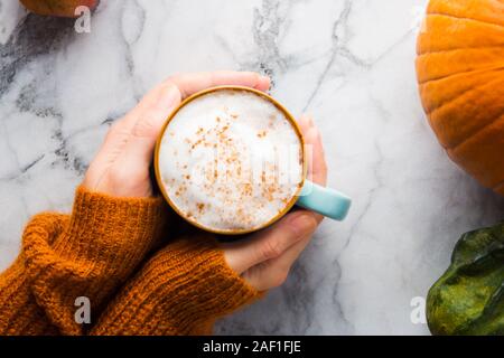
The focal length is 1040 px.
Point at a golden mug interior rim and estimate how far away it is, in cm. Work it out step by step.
Pixel: (230, 88)
Opposite edges: (167, 118), (297, 199)
Size in pixels = sqrt((297 - 167)^2 + (199 - 118)^2) = 153 px
Actual size ≈ 9.4 cm
Distance = focal length * actual size / size in pixels = 1040 * 9.4 / 153 = 63.9 cm
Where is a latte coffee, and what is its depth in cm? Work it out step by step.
Pixel: (230, 160)
Opposite edges: (159, 140), (302, 182)
Size in pixels = sqrt((302 - 159)^2 + (182 - 140)^2) = 149 px
Actual size ≈ 9.2 cm
Distance = focal length * actual size / size in pixels = 1040 * 9.2 / 149 = 64.2 cm
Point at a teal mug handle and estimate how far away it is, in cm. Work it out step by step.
Pixel: (324, 200)
Opposite edges: (300, 192), (348, 209)
Size in pixels = sqrt((348 - 300)^2 + (209 - 192)^2) = 51 px
Actual size ≈ 3.1 cm
Distance = focal length * actual size / size in pixels = 1040 * 3.1 / 51 = 63.2 cm
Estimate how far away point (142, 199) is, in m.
0.67
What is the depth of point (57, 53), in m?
0.75
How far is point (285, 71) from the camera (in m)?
0.75
